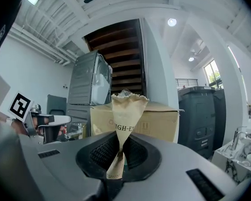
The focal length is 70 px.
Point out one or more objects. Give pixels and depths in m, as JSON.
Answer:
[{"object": "tan paper packet", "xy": [126, 112], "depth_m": 0.084}]

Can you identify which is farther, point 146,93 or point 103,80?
point 146,93

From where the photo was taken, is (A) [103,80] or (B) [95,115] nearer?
(B) [95,115]

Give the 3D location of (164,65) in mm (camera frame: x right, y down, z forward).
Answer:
(374, -324, 549)

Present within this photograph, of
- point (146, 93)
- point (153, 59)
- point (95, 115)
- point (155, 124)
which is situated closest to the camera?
point (155, 124)

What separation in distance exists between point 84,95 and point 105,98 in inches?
12.57

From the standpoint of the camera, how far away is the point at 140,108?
3.42 inches

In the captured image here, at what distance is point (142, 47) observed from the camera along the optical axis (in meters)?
1.38

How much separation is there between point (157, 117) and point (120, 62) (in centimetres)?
172.6

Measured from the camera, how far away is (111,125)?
1.191 feet

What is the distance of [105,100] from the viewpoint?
39.54 inches

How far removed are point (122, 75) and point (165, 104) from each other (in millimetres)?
1514

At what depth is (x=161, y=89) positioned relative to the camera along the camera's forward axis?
661mm

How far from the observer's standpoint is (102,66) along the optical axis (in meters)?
0.95

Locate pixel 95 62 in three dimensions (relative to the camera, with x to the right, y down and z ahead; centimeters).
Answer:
(-41.3, -52.2, 80.2)

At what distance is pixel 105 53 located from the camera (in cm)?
145.2

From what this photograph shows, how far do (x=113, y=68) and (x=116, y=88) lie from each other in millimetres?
705

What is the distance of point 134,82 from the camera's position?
192.7cm
